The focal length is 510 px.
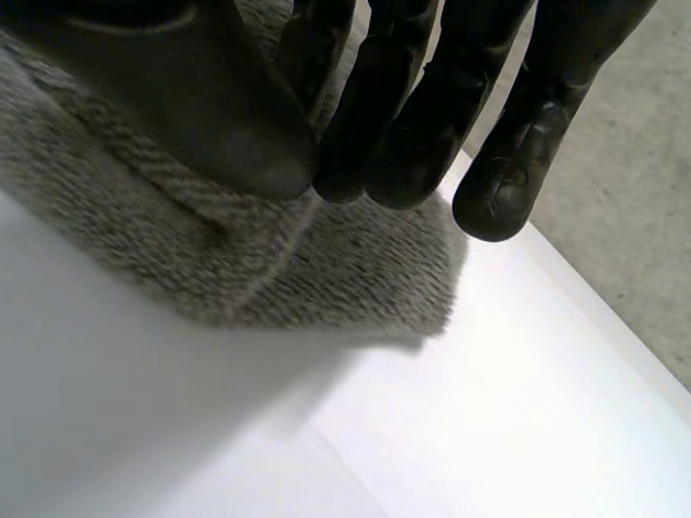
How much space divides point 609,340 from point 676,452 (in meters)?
0.112

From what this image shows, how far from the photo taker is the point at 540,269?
20.15 inches

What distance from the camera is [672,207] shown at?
56.1 cm

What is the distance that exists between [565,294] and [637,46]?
284mm

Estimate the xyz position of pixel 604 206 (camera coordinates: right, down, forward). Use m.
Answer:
(0.302, -0.062, 0.589)

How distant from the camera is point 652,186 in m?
0.565

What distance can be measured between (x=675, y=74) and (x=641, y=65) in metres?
0.034

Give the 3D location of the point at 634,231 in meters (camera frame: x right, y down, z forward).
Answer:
(0.333, -0.032, 0.582)

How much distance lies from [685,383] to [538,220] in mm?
253

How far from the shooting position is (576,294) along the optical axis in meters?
0.535

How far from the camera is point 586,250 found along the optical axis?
1.995 ft

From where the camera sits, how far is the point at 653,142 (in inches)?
21.82

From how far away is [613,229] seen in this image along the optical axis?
590 mm

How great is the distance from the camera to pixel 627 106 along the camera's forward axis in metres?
0.556

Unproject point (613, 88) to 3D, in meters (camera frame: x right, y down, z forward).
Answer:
(0.299, -0.190, 0.557)

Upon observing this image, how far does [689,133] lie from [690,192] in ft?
0.209

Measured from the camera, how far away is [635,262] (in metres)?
0.589
